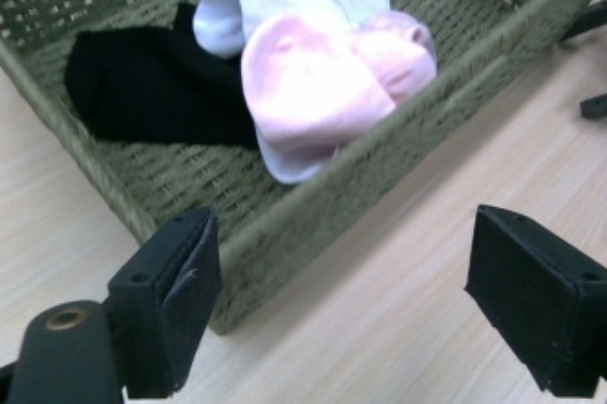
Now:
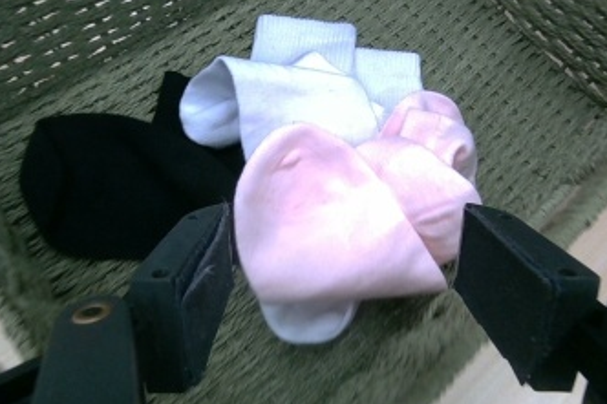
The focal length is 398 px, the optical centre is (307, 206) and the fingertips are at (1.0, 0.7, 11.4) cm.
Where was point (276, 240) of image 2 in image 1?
[275, 99]
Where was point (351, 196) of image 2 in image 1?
[333, 70]
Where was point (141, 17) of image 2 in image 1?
out of view
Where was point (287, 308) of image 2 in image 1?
[286, 156]
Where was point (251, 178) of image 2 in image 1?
[252, 51]
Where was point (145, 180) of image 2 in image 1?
[167, 78]
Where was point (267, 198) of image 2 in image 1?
[267, 71]
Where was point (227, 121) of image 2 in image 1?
[233, 33]
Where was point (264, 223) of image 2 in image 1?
[265, 84]
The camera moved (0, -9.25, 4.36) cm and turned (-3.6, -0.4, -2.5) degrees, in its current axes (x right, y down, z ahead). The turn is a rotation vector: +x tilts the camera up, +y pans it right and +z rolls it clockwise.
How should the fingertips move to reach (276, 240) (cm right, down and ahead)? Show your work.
Match in image 1: (275, 99)
Lens distortion: small
With the camera's turn undone = (275, 99) rotated by (3.6, 0.4, 2.5) degrees = (283, 70)
Shift in y = 70 - 240 = -170 px
Pixels from centre = 70 - 206 = -136 px
Depth = (focal length × move down - pixels from centre × move ahead) / shift = (398 × (-9.25) - (-136) × 4.36) / (-170) = (-3681.5 - (-592.96)) / (-170) = -3088.54 / (-170) = 18.2 cm
Right of the camera = (x - centre x) × depth / focal length = (276 - 307) × 18.2 / 398 = -1.4 cm
Down from the camera = (y - centre y) × depth / focal length = (240 - 206) × 18.2 / 398 = 1.6 cm
From the fingertips = (right, down, depth) - fingertips = (-1.4, 1.6, 18.2) - (1.0, 0.7, 11.4) = (-2.4, 0.9, 6.8) cm
Between the fingers? no
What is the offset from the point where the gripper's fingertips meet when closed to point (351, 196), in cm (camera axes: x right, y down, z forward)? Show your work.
Match in image 1: (333, 70)
Lens distortion: small
With the camera's turn undone = (333, 70) rotated by (3.6, 0.4, 2.5) degrees = (343, 43)
Shift in y = 43 - 196 = -153 px
Pixels from centre = 43 - 206 = -163 px
Depth = (focal length × move down - pixels from centre × move ahead) / shift = (398 × (-9.25) - (-163) × 4.36) / (-153) = (-3681.5 - (-710.68)) / (-153) = -2970.82 / (-153) = 19.4 cm
Right of the camera = (x - centre x) × depth / focal length = (351 - 307) × 19.4 / 398 = 2.1 cm
Down from the camera = (y - centre y) × depth / focal length = (196 - 206) × 19.4 / 398 = -0.5 cm
From the fingertips = (right, down, depth) - fingertips = (2.1, -0.5, 19.4) - (1.0, 0.7, 11.4) = (1.1, -1.2, 8.0) cm
Between the fingers? no
